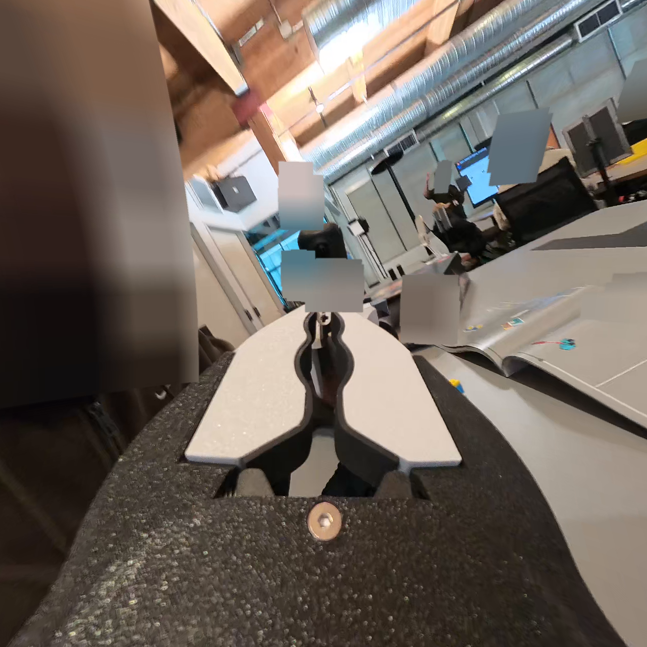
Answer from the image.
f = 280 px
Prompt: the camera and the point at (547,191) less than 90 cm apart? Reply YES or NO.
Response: NO.

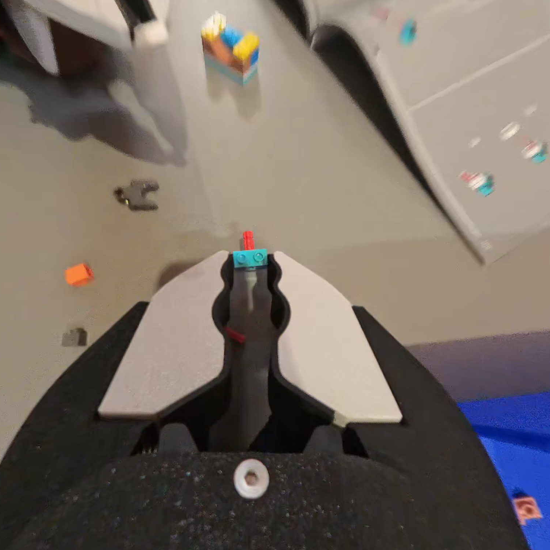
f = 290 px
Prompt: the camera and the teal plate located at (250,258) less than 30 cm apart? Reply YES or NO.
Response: YES.

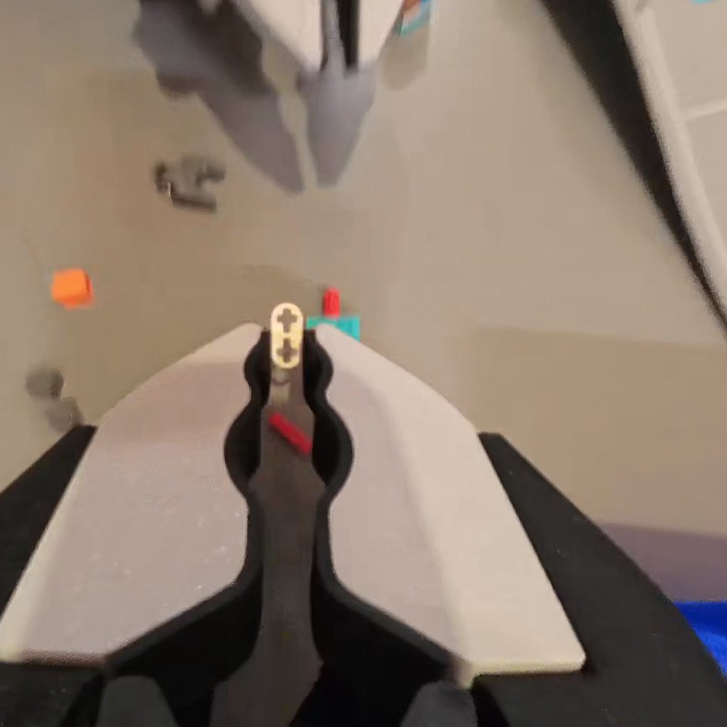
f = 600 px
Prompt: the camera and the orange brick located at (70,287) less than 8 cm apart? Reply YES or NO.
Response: NO.

